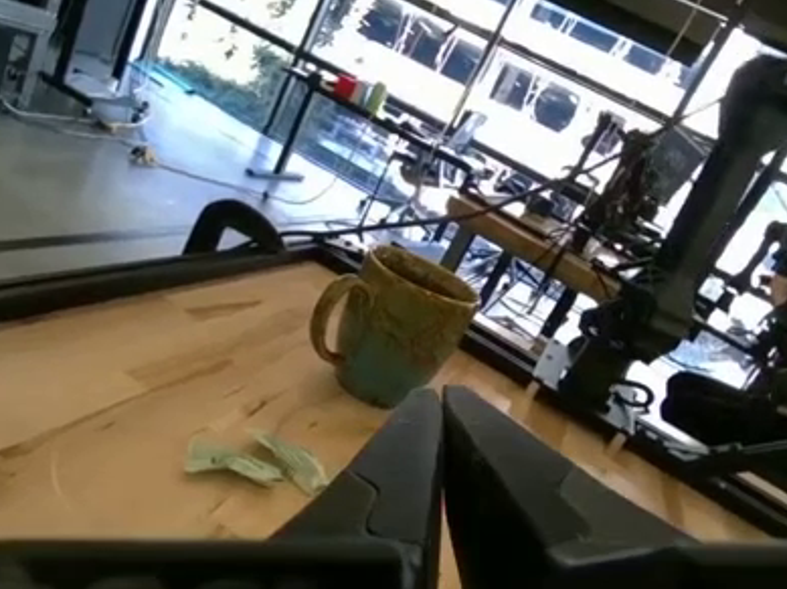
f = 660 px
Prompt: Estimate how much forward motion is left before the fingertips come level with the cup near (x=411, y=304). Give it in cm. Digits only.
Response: 37.1

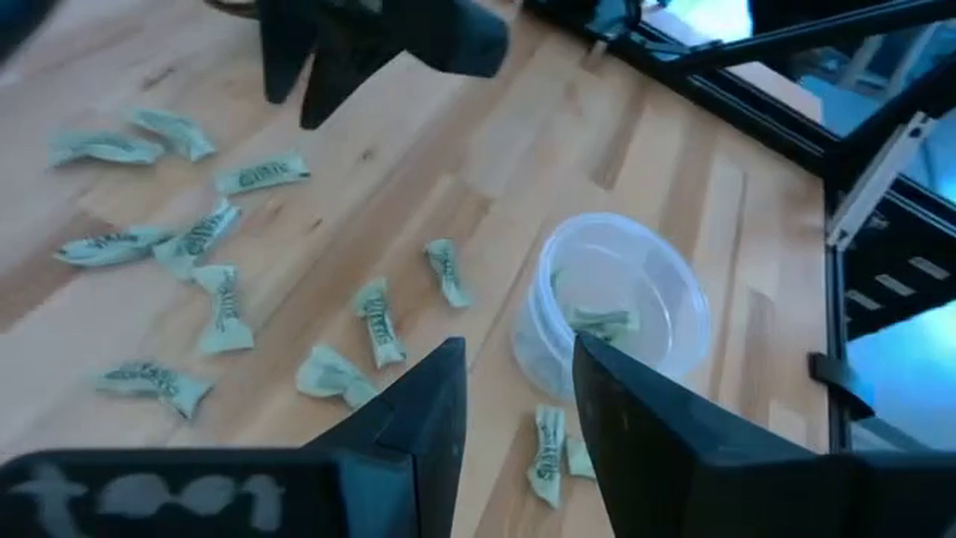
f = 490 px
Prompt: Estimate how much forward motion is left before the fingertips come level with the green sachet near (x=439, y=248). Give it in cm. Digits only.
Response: 23.1

